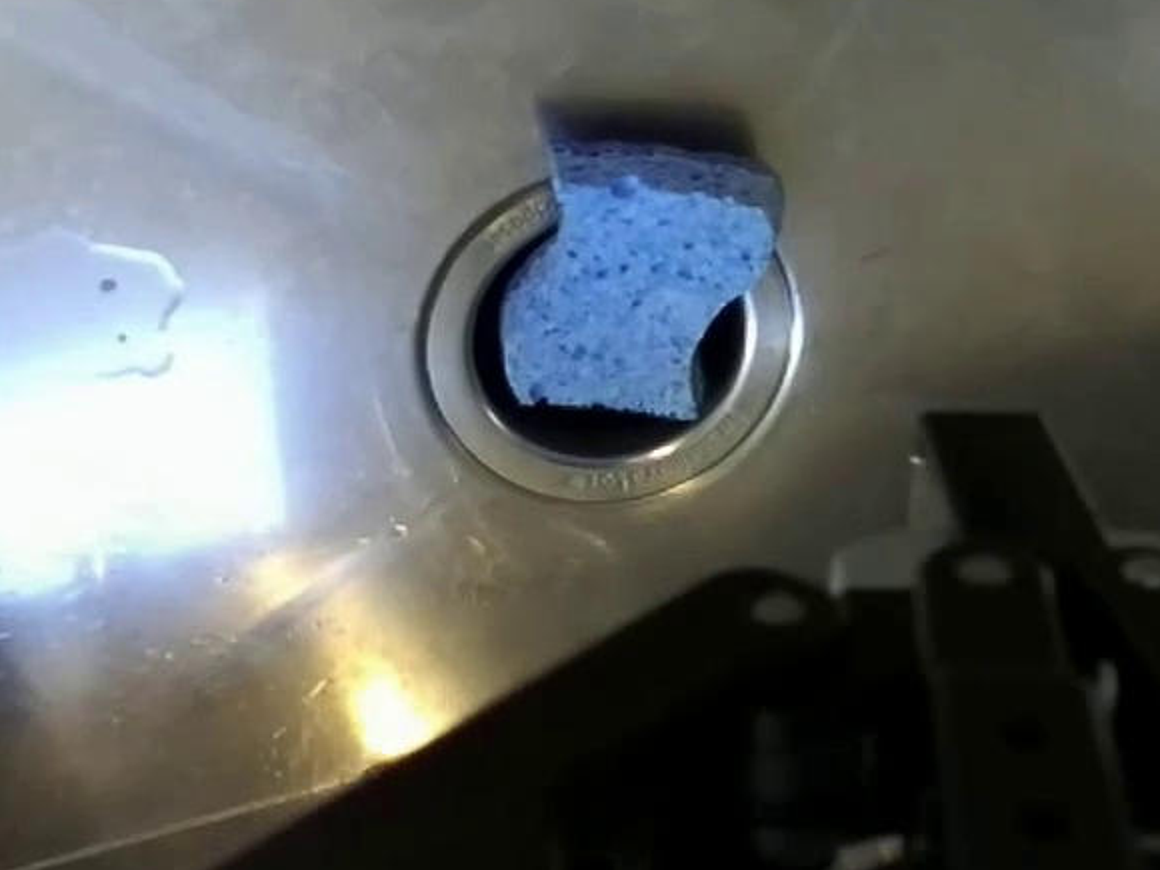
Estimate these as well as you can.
| the small blue sponge breadth (cm) | 6.7 |
| the small blue sponge observed depth (cm) | 41.7 |
